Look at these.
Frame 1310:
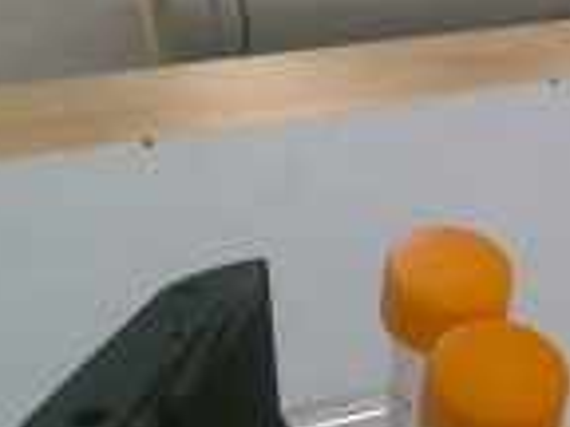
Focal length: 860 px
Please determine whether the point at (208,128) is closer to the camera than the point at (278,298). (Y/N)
N
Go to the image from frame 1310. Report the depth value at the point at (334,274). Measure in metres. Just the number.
0.319
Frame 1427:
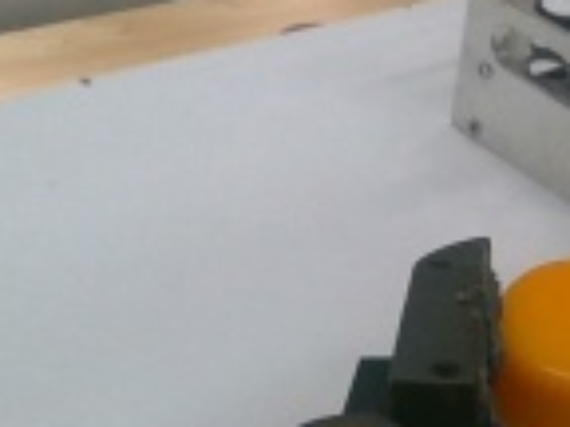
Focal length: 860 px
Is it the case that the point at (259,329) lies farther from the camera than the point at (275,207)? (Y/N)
N
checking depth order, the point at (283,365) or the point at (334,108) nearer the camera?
point at (283,365)
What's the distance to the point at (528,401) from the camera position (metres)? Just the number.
0.086
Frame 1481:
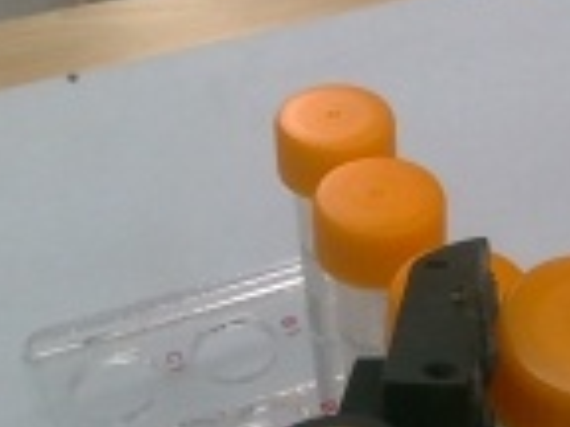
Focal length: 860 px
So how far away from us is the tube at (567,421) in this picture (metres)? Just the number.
0.084
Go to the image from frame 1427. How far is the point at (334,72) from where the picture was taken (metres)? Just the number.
0.460
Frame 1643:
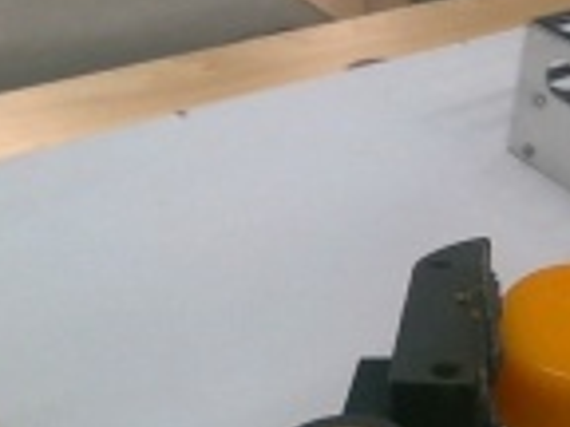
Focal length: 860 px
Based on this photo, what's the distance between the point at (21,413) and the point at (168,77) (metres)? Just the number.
0.294
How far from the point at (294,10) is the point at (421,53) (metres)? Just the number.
1.871
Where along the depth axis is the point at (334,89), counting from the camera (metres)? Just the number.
0.512
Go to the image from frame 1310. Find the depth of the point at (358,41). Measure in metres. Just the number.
2.003
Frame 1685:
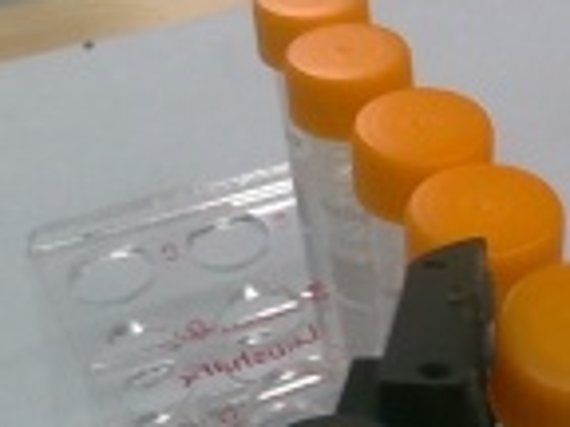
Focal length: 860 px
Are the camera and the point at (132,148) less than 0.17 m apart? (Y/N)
N
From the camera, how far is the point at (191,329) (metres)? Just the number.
0.271
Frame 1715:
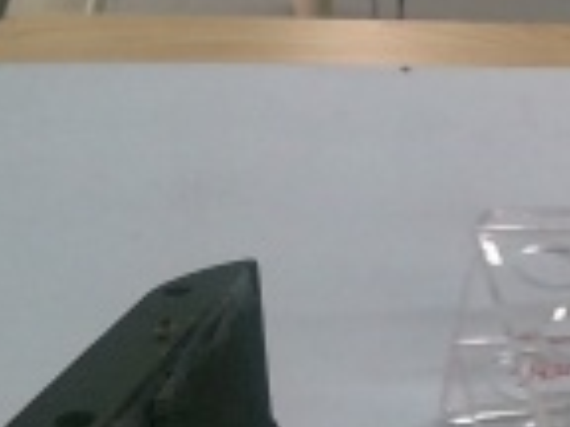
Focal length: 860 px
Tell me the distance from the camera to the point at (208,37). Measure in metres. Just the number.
0.493
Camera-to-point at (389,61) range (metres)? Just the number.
0.481
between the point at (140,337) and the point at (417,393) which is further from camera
point at (417,393)
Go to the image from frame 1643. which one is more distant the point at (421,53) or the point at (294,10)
point at (294,10)
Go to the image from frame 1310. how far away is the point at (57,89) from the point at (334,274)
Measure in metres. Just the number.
0.217
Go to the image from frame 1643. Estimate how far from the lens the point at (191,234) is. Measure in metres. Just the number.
0.395
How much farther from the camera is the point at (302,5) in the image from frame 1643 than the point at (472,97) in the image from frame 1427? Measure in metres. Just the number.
2.003
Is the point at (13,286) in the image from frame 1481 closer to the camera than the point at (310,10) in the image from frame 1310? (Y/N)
Y
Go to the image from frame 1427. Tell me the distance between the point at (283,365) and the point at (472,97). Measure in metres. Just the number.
0.175
